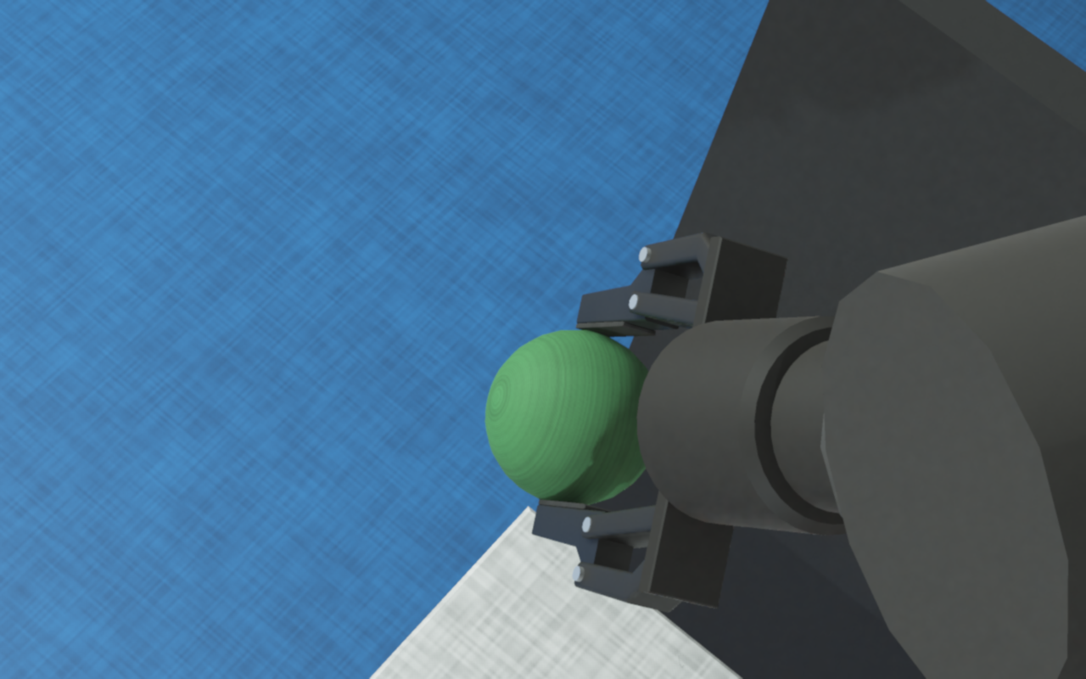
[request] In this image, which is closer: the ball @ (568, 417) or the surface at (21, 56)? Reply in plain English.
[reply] Pretty sure it's the ball @ (568, 417).
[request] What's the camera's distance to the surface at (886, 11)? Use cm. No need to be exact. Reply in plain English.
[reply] Roughly 69 cm.
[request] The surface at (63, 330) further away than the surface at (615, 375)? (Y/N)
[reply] Y
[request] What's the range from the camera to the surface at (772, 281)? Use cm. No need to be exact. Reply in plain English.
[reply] Looks like 65 cm.
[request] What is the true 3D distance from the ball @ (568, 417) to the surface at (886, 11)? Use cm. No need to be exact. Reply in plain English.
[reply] Approximately 16 cm.
